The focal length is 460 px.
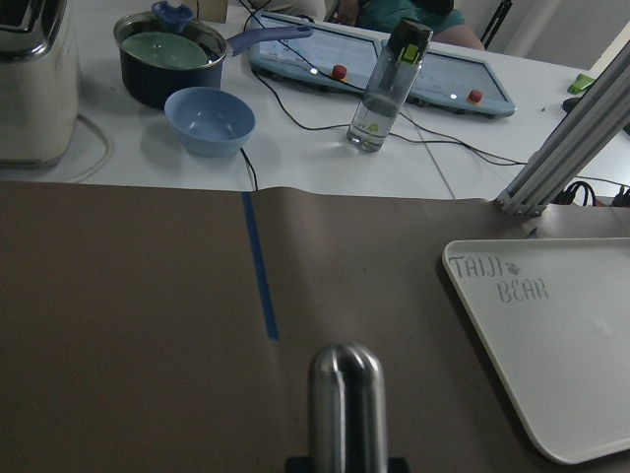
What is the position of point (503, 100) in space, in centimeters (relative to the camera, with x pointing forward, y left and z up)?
(109.9, -45.1, 33.4)

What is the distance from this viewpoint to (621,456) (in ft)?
1.508

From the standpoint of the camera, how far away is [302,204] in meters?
0.574

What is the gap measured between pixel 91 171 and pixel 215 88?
255 millimetres

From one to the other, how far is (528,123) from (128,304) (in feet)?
3.466

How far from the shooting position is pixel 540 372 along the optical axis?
50.8cm

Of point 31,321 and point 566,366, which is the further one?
point 566,366

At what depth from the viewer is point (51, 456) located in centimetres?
32.6

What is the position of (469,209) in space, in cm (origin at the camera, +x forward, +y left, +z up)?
(66.9, -22.4, 4.4)

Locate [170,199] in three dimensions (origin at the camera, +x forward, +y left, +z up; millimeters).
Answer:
(518, 164, 45)

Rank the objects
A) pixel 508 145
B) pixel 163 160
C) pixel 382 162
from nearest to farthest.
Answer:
pixel 163 160
pixel 382 162
pixel 508 145

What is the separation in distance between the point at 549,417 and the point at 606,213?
459mm

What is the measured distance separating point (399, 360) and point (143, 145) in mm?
486

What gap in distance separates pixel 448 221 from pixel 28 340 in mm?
508

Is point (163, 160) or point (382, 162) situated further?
point (382, 162)

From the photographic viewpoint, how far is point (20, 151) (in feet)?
1.806

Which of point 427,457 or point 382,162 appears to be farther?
point 382,162

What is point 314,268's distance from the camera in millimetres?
514

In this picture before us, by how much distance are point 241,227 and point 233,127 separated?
0.878ft

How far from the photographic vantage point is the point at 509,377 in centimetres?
49.0

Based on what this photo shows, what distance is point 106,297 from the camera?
0.419 m

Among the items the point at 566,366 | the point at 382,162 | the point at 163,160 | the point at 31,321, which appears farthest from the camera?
the point at 382,162

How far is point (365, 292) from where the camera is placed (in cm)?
51.3
